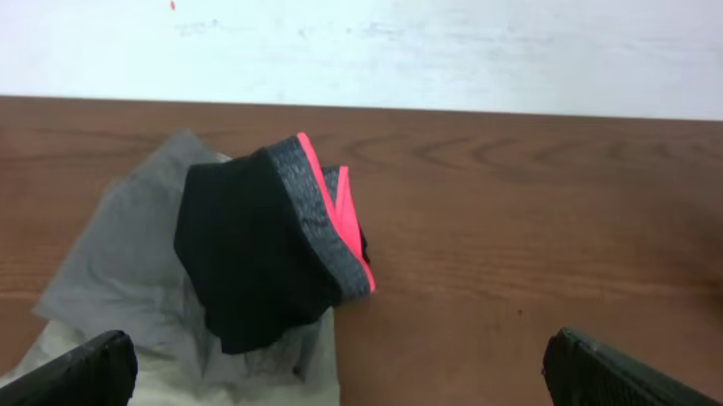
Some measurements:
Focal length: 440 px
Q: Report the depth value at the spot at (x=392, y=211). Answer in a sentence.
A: It's about 61.5 cm away.
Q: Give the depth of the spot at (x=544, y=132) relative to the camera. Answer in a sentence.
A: The depth is 75.1 cm.
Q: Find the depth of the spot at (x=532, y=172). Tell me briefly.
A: 69.1 cm, roughly.
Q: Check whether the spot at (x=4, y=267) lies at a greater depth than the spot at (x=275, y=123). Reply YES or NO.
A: NO
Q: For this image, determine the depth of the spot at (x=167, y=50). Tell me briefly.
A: About 62.6 cm from the camera.
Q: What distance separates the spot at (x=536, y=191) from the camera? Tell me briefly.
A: Close to 66.9 cm.
